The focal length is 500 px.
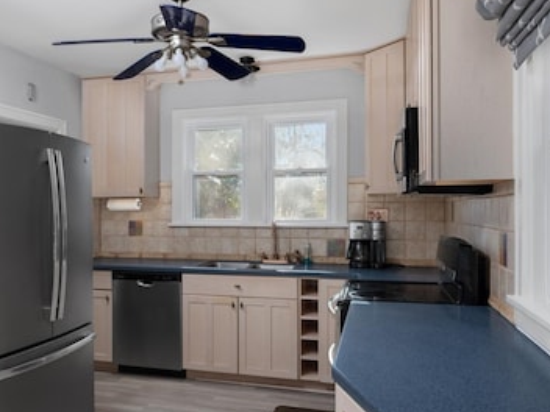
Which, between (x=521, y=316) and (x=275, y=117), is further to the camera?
(x=275, y=117)

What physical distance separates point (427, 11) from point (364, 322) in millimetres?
1223

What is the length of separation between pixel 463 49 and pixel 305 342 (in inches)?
95.6

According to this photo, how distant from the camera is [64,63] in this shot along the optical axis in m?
3.83

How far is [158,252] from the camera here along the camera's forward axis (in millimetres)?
4467

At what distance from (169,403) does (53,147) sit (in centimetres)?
192

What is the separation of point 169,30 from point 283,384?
265 centimetres

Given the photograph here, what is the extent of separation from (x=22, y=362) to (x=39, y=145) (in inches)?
41.5

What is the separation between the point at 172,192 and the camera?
174 inches

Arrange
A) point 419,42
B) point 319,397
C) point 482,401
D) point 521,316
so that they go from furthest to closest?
1. point 319,397
2. point 419,42
3. point 521,316
4. point 482,401

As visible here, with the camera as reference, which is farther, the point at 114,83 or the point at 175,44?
the point at 114,83

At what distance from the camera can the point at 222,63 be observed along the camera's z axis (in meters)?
2.72

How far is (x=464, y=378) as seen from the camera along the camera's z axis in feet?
4.49

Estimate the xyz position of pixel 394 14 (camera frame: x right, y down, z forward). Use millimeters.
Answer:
(713, -1171, 3201)

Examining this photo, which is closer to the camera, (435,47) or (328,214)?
(435,47)

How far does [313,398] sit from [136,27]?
9.14 ft

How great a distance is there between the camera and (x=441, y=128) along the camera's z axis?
197 cm

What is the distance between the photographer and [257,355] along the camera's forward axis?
3692 millimetres

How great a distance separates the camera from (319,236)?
418 cm

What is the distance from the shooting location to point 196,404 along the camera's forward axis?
3.32 m

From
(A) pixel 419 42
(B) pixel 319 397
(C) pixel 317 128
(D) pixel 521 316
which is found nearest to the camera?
(D) pixel 521 316

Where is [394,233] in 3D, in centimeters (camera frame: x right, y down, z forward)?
(92, 22, 408)

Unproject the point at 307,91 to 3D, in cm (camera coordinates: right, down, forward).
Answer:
(24, -95, 421)
